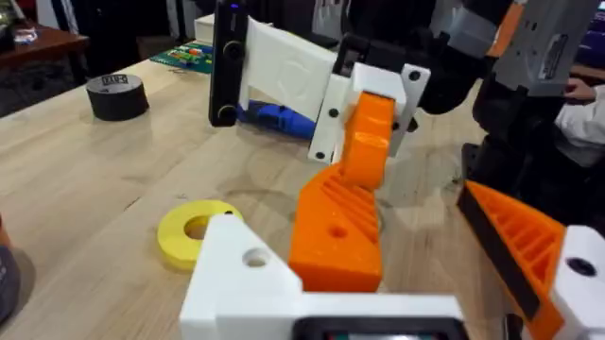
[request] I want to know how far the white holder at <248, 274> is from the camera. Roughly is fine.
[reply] 5 inches.
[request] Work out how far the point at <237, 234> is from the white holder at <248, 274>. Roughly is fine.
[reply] 1 inch.
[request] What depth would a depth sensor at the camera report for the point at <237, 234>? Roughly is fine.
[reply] 6 inches.
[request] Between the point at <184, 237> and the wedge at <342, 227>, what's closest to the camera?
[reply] The wedge at <342, 227>.
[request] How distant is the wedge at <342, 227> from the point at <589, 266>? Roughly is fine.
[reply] 4 inches.
